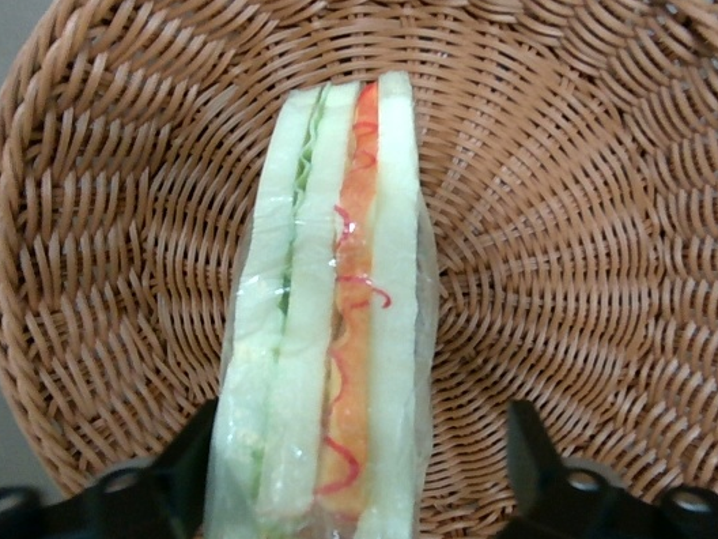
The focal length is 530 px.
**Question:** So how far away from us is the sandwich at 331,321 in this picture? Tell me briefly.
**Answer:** 5.4 inches from the camera.

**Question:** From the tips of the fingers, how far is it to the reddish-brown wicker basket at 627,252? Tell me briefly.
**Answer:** Around 4.8 inches, I'd say.

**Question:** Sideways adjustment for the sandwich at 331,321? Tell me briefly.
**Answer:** About 0.4 inches left.

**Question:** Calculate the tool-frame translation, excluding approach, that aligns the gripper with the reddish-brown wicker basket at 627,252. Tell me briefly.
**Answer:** Move the gripper 3.9 inches right and 1.6 inches up.

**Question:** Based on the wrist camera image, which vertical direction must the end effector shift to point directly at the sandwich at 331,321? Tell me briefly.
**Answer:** Go up to aim at the sandwich at 331,321.

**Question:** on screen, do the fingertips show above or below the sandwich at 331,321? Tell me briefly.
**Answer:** In the photo, the fingertips are below the sandwich at 331,321.

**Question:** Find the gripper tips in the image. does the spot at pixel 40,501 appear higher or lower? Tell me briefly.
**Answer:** In the image, the spot at pixel 40,501 appears lower than the gripper tips.

